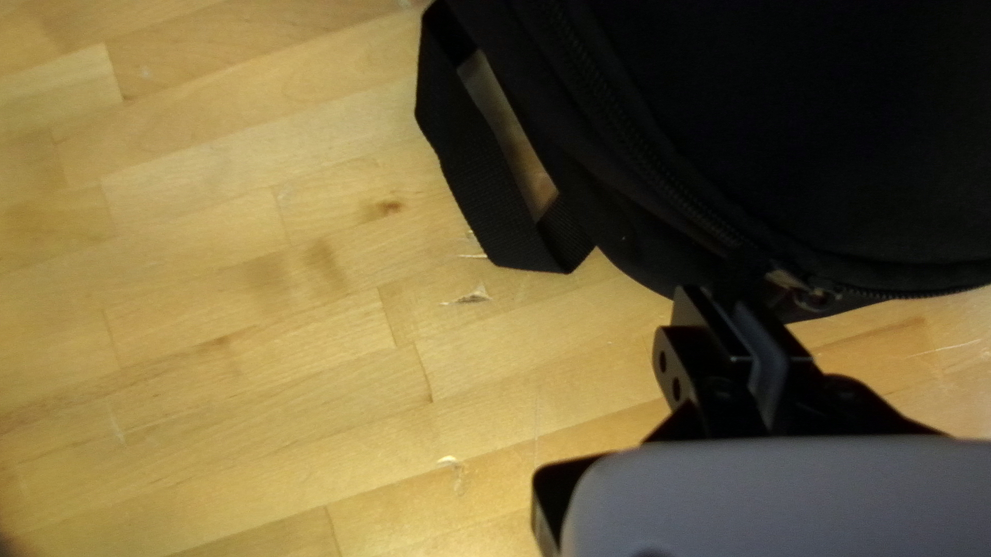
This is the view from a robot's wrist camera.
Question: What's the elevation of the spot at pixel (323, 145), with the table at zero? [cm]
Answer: ~0.0 centimeters

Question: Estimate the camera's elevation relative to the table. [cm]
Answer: ~23.8 centimeters

